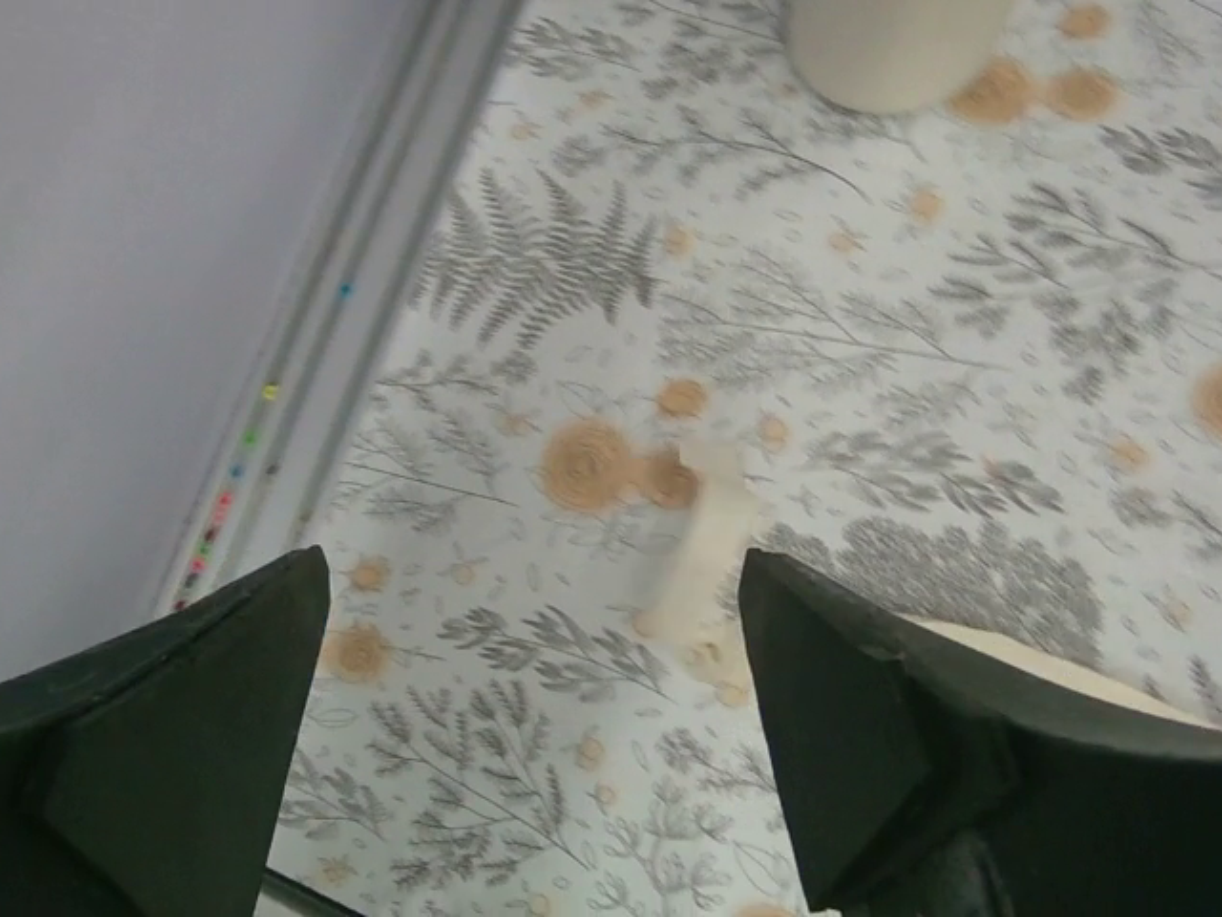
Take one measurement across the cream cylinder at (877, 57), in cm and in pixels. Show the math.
Real span ~ 8.8 cm
Edges: (791, 57), (990, 57)
Apparent span = 990 - 791 = 199 px
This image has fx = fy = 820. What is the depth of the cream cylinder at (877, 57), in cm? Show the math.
Depth = focal length * real span / apparent span = 820 * 8.8 / 199 = 36.3 cm
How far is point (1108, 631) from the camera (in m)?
0.331
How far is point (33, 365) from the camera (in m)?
0.352
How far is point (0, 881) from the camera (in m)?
0.063
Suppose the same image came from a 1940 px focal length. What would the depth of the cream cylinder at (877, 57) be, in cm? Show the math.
Depth = focal length * real span / apparent span = 1940 * 8.8 / 199 = 85.8 cm
